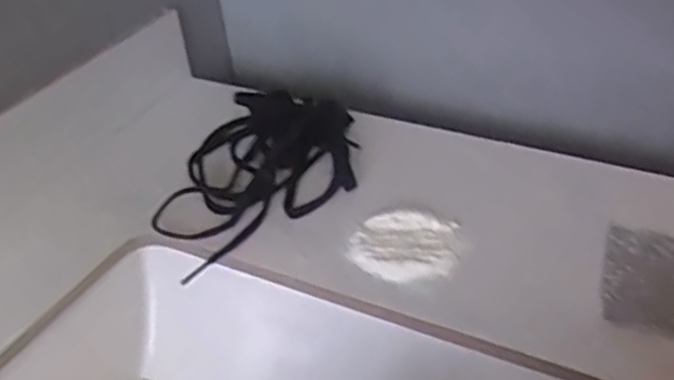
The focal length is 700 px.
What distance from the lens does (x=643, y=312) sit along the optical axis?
35.8 cm

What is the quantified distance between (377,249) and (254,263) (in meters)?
0.07

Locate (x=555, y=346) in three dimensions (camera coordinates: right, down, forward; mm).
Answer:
(108, 77, 346)

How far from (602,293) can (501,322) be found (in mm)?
58

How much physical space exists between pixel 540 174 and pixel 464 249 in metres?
0.09

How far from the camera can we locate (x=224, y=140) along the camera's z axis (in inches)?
18.95

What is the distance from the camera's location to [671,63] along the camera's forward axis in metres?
0.69

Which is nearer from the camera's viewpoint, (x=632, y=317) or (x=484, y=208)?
(x=632, y=317)

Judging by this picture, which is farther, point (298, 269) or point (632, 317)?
point (298, 269)

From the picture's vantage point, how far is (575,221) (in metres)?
0.42

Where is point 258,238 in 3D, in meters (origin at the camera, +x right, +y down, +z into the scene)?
(-0.047, 0.029, 0.422)

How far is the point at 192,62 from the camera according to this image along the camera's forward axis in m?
0.60

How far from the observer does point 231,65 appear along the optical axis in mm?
648

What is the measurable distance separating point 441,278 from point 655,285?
4.43 inches

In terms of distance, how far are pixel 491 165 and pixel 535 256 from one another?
0.08 meters

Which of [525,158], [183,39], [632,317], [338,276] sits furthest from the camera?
[183,39]

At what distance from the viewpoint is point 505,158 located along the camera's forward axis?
0.47 m

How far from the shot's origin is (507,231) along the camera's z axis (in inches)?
16.42

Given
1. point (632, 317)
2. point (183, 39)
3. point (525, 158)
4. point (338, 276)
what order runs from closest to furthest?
1. point (632, 317)
2. point (338, 276)
3. point (525, 158)
4. point (183, 39)

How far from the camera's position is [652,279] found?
37.7 centimetres

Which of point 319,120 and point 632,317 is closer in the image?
point 632,317

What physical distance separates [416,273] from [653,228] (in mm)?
145

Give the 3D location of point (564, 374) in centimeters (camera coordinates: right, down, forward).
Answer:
(11.1, 9.0, 34.1)
